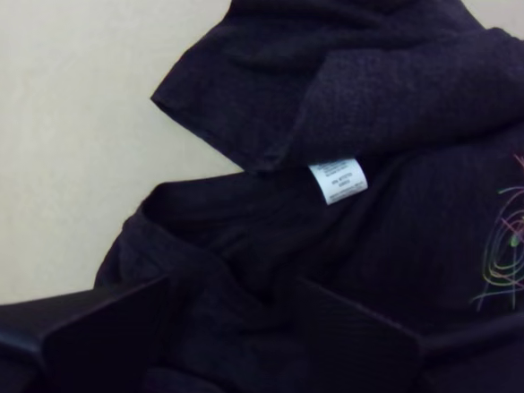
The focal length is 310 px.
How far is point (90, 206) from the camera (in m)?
0.171
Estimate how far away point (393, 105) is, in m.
0.098
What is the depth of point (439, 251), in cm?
10.9
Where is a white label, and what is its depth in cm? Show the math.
Location: (338, 180)
Endpoints: (332, 162), (347, 197)
Apparent size = sqrt((347 - 332)**2 + (197 - 162)**2) = 38 px
Physical size ~ 1.5 cm
Distance from the camera = focal length * physical size / apparent size = 310 * 1.5 / 38 = 12.2 cm
